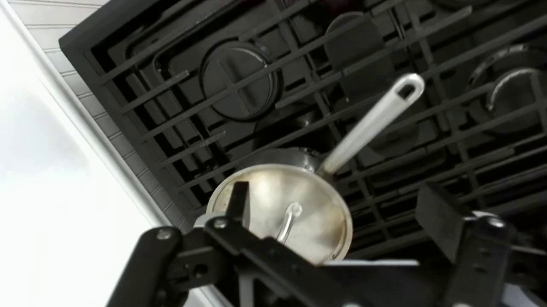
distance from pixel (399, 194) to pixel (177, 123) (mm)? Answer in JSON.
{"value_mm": 372}

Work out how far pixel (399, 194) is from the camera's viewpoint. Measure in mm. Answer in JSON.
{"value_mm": 486}

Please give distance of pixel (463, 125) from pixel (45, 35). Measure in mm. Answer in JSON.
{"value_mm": 692}

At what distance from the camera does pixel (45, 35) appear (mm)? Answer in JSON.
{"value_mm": 543}

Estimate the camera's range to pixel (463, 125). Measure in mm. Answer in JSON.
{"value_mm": 445}

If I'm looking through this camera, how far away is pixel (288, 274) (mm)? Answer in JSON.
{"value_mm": 83}

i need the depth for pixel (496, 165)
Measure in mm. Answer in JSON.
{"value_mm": 457}

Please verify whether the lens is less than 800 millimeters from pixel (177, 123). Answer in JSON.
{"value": true}

